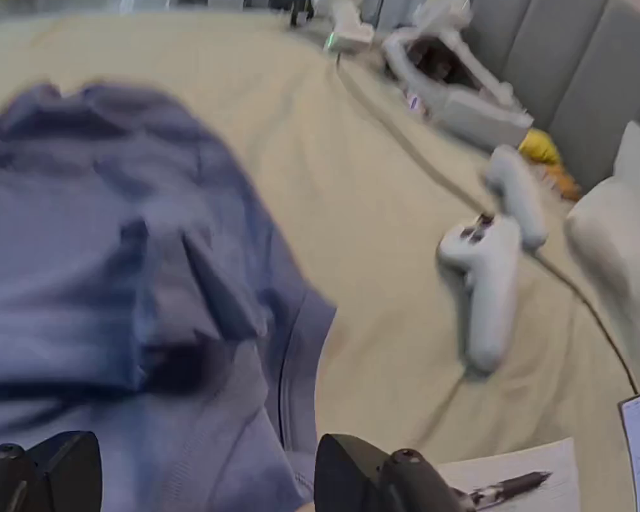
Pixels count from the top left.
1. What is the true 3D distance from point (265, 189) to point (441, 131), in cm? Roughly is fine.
~31 centimeters
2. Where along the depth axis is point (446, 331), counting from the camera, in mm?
~241 millimeters
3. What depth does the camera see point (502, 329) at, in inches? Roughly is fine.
~9 inches
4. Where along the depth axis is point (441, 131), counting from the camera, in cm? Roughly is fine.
~47 centimeters
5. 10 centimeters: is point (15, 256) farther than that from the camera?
Yes
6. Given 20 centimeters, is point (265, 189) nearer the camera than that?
No
